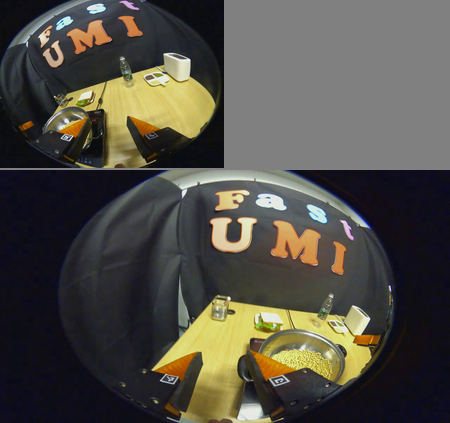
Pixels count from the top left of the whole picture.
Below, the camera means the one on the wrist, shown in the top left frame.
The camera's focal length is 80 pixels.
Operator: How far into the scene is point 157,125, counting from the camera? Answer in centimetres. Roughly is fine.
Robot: 19 centimetres
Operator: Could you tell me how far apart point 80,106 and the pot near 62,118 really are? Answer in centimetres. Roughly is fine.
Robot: 18 centimetres
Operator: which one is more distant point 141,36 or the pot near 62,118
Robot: point 141,36
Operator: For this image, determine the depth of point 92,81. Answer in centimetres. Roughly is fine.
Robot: 74 centimetres
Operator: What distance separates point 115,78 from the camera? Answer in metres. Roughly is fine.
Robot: 0.73 metres
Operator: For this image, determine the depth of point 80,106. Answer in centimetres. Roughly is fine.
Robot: 44 centimetres
